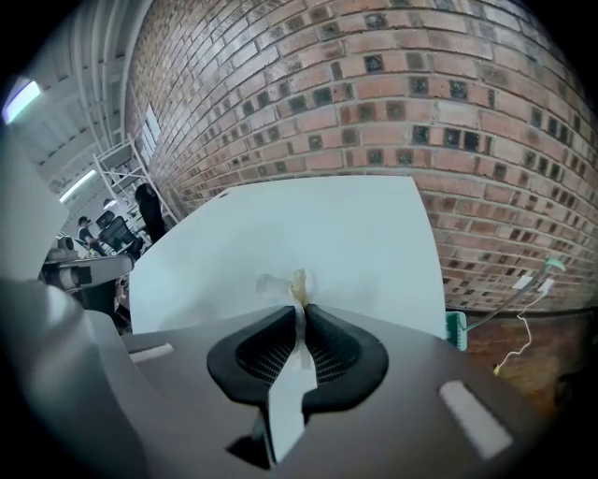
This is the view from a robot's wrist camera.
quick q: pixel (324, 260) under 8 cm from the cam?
No.
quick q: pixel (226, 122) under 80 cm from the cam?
Yes.
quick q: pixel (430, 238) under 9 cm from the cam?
No.
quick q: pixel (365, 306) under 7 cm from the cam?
No.
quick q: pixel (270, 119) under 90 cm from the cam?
Yes.
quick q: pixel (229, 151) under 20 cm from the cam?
No.
